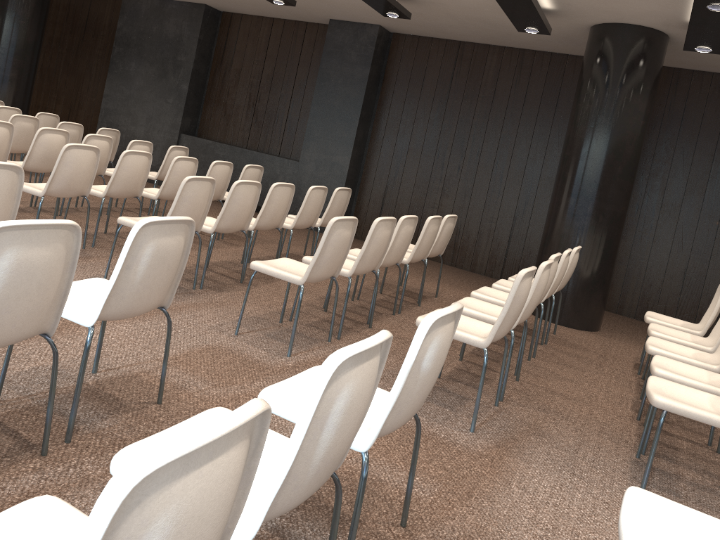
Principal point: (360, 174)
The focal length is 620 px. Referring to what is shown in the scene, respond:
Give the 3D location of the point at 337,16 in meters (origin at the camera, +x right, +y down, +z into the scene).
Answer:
(-0.32, -2.31, 8.98)

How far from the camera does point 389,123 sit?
920 centimetres

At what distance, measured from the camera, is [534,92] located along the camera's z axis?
328 inches

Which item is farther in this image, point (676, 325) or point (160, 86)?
point (160, 86)

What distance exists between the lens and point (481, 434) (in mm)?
3244

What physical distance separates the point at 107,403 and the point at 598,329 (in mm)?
5226

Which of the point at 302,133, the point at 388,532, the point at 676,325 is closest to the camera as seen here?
the point at 388,532

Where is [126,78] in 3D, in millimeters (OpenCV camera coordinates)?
(-4157, -1715, 10957)

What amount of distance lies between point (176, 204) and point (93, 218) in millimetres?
2752

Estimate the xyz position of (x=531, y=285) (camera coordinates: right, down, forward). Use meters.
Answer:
(0.96, 0.62, 3.46)

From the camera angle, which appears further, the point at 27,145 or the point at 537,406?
the point at 27,145

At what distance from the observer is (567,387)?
4.36m

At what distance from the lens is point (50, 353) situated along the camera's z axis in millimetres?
3093

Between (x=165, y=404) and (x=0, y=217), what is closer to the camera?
(x=165, y=404)

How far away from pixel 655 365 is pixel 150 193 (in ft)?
15.5

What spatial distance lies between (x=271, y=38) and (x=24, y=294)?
8637 millimetres

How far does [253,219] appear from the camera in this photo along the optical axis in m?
5.85

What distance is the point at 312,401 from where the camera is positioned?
1.31 metres

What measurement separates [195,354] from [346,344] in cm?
115

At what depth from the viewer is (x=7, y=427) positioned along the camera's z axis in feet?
7.76

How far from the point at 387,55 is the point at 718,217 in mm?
4899

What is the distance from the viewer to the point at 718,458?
3647mm

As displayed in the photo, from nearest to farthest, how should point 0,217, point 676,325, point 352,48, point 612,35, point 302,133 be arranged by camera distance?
point 0,217 → point 676,325 → point 612,35 → point 352,48 → point 302,133
